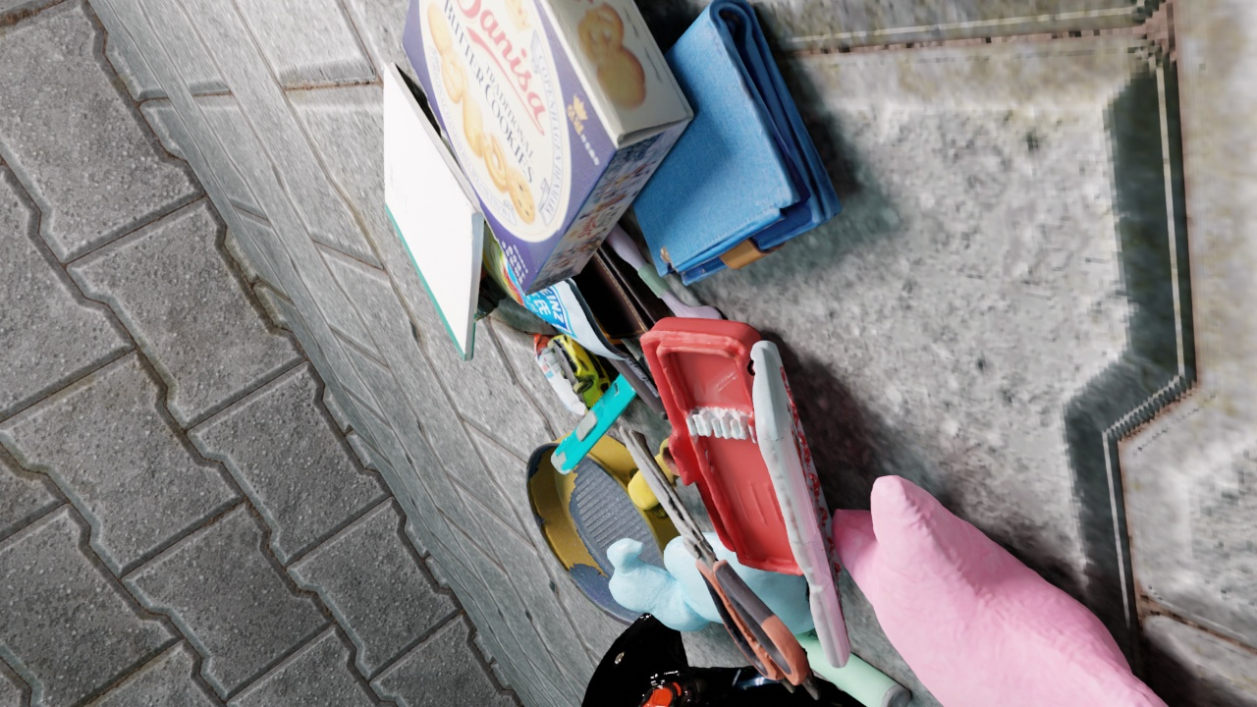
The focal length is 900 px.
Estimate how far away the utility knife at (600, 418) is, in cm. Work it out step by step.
Edges: (629, 383), (555, 468)
Real size across the line of sight ≈ 8.9 cm
Size in pixels = √((629 - 555)² + (468 - 383)²) = 113 px
Distance from the camera = focal length × real size / size in pixels = 900 × 8.9 / 113 = 70.9 cm
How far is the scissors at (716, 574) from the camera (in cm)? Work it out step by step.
Edges: (620, 431), (818, 698)
Real size across the line of sight ≈ 21.7 cm
Size in pixels = √((818 - 620)² + (698 - 431)²) = 332 px
Distance from the camera = focal length × real size / size in pixels = 900 × 21.7 / 332 = 58.8 cm
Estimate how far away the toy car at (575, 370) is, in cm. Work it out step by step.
Edges: (554, 336), (600, 398)
Real size across the line of sight ≈ 6.2 cm
Size in pixels = √((600 - 554)² + (398 - 336)²) = 77 px
Distance from the camera = focal length × real size / size in pixels = 900 × 6.2 / 77 = 72.5 cm
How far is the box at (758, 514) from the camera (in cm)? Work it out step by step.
Edges: (725, 320), (831, 665)
Real size across the line of sight ≈ 21.4 cm
Size in pixels = √((831 - 725)² + (665 - 320)²) = 361 px
Distance from the camera = focal length × real size / size in pixels = 900 × 21.4 / 361 = 53.4 cm
